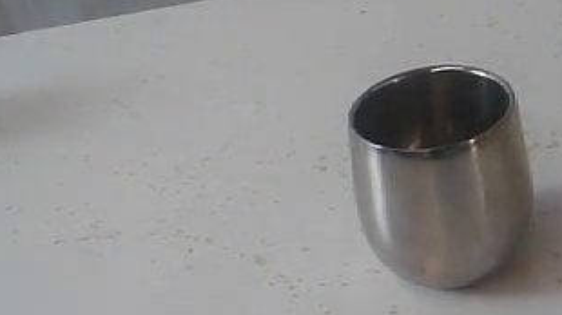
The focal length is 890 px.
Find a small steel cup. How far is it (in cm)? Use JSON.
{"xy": [443, 189], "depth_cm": 33.2}
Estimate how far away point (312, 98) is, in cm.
53.0
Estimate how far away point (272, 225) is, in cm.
43.3
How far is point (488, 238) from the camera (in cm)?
34.9
